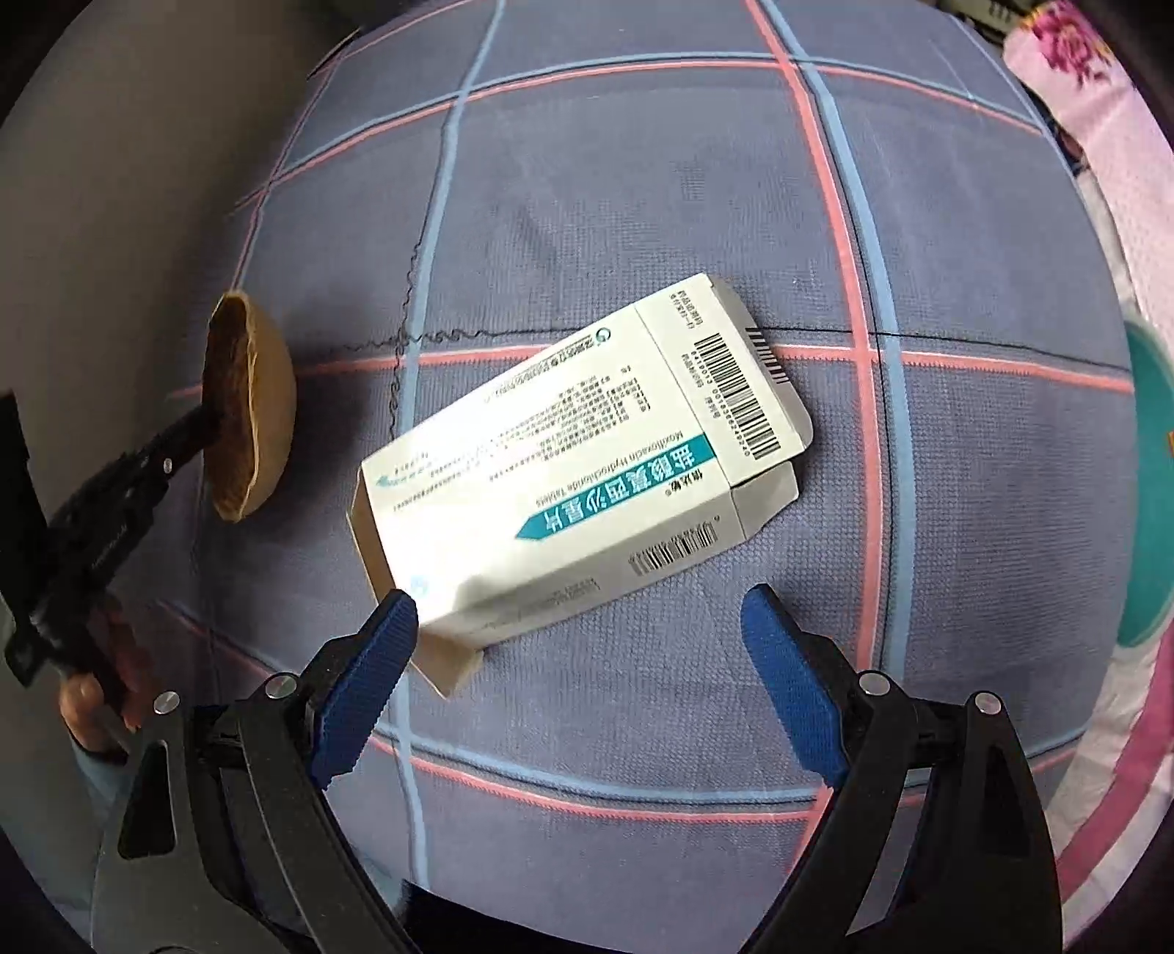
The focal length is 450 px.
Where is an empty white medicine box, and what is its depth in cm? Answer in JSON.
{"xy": [588, 470], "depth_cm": 11.9}
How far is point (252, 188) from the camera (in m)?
0.232
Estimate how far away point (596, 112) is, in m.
0.152
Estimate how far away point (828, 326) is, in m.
0.125
